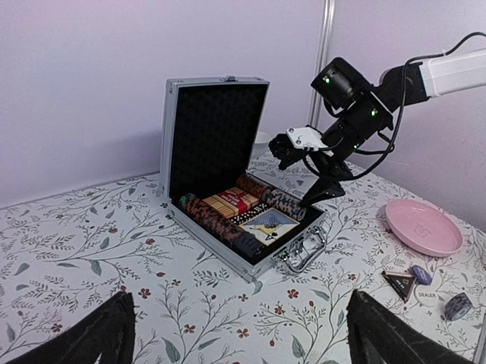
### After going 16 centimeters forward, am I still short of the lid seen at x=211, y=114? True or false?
True

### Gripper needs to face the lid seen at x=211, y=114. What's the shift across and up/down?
Left by 5.0 centimeters, up by 0.3 centimeters

